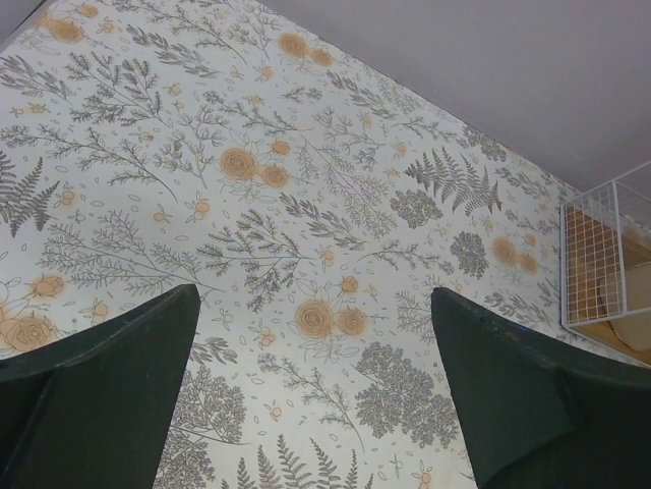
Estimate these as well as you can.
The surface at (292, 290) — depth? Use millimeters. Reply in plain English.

The depth of the surface at (292, 290) is 400 millimeters.

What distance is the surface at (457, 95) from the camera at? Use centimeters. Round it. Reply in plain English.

The camera sees the surface at (457, 95) at a depth of 58 centimeters.

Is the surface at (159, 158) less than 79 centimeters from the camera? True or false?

True

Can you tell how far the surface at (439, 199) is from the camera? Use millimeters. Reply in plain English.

The distance from the camera to the surface at (439, 199) is 515 millimeters.

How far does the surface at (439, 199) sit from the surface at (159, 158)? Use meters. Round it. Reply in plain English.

The distance separating the surface at (159, 158) and the surface at (439, 199) is roughly 0.34 meters.

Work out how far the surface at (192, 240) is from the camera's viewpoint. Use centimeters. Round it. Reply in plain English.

The surface at (192, 240) appears at a camera distance of 38 centimeters.

